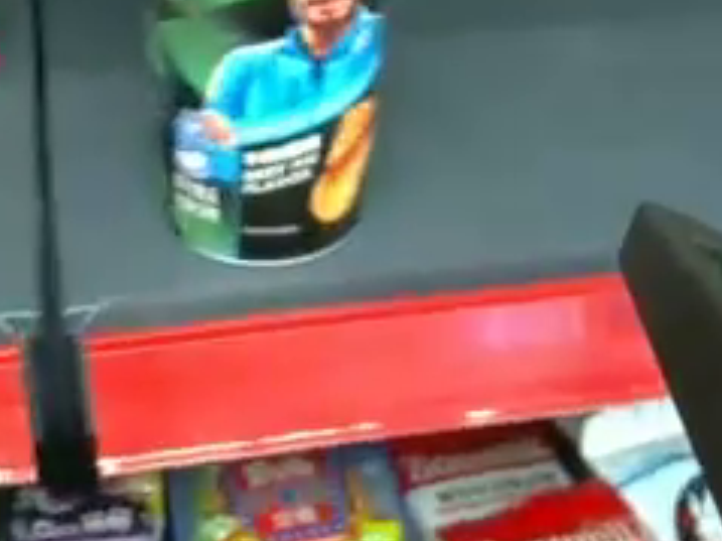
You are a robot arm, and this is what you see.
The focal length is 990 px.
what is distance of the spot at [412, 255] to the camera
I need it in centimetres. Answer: About 29.7cm.
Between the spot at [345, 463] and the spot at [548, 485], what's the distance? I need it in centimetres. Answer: About 13.8cm.
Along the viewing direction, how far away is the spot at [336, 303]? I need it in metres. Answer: About 0.280m.
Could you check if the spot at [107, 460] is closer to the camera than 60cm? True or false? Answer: True.
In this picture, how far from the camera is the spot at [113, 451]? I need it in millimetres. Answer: About 266mm.
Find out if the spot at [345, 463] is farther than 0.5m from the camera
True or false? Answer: True.
